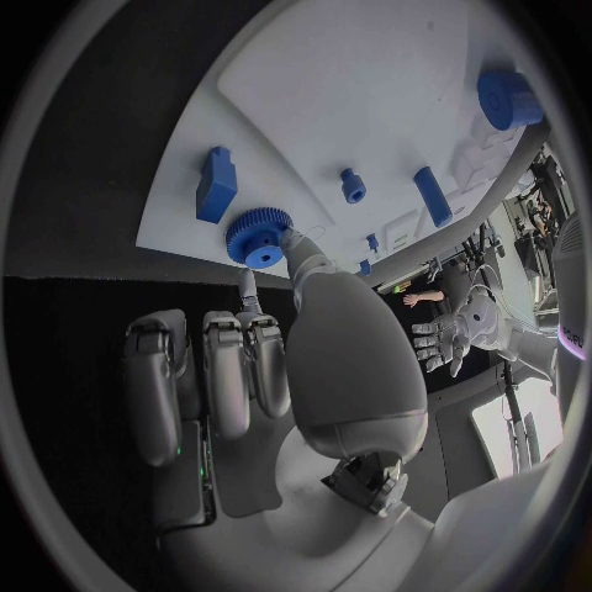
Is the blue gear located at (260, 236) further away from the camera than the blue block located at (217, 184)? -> Yes.
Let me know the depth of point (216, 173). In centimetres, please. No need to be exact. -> Roughly 6 centimetres from the viewpoint.
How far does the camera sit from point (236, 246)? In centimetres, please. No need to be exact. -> Around 13 centimetres.
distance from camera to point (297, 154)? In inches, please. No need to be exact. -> Somewhere near 3 inches.
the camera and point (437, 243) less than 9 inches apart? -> No.
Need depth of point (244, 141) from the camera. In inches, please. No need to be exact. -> It's roughly 3 inches from the lens.
